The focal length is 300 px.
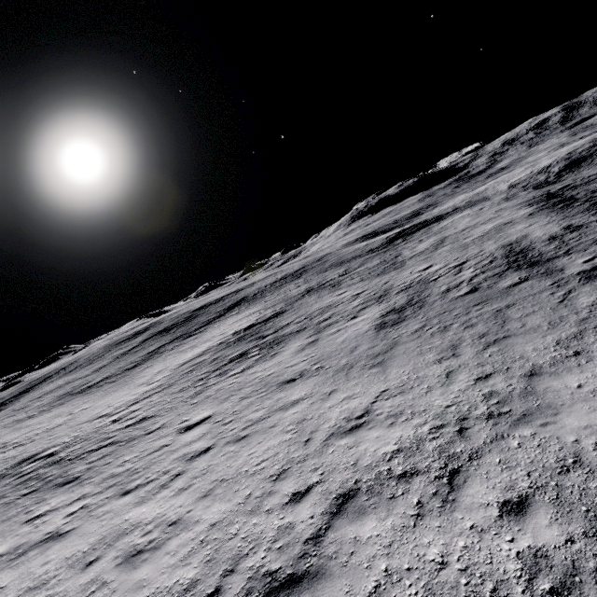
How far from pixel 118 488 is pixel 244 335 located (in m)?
19.2

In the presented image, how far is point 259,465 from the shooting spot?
8500 mm

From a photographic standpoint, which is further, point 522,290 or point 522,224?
point 522,224

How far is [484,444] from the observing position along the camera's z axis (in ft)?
20.3

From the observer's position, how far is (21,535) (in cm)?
957

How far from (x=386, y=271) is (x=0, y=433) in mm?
42609

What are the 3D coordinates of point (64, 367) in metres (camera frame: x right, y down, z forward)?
(-62.18, 18.49, 79.44)

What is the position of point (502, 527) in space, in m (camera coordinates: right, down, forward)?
(3.12, 3.50, 4.57)

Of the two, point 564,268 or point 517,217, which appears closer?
point 564,268

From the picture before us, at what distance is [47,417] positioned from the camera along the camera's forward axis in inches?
1185

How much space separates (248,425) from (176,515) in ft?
12.5

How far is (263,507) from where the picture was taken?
22.4ft

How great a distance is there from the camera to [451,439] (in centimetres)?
665

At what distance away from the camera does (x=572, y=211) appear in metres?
21.1

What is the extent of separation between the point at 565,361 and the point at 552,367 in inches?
15.1

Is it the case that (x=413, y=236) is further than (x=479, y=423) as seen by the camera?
Yes

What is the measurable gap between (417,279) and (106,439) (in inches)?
865

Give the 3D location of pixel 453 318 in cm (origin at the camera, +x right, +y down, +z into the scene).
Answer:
(692, 89, 1330)

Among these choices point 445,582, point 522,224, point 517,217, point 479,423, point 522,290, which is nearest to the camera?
point 445,582

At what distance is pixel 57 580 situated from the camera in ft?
22.7

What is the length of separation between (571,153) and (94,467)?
6504 cm

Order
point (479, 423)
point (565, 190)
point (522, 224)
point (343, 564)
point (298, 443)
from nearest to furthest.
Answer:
1. point (343, 564)
2. point (479, 423)
3. point (298, 443)
4. point (522, 224)
5. point (565, 190)

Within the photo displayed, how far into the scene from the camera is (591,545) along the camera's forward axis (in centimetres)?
395
